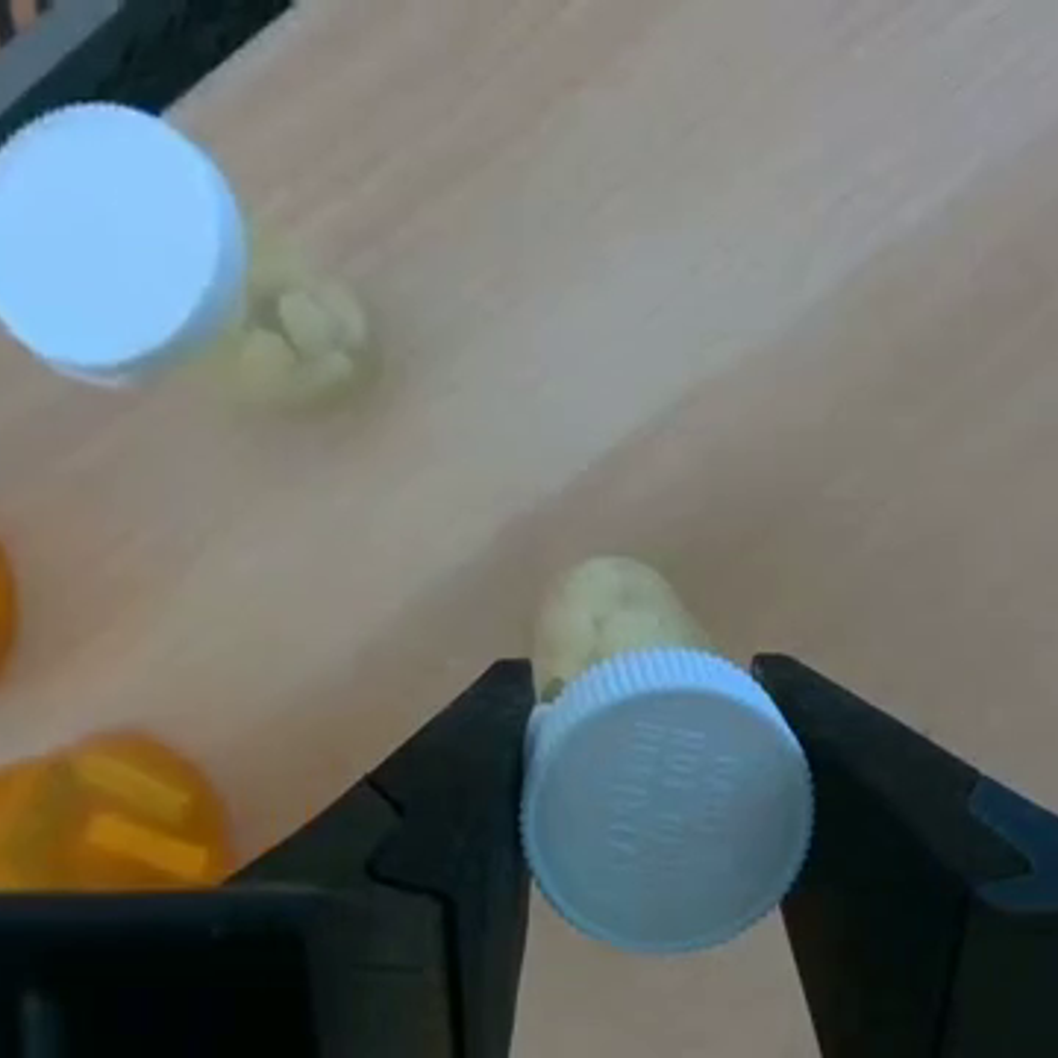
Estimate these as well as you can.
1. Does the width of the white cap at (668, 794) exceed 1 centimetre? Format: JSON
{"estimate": true}
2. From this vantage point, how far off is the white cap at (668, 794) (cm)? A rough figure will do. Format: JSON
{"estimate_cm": 8}
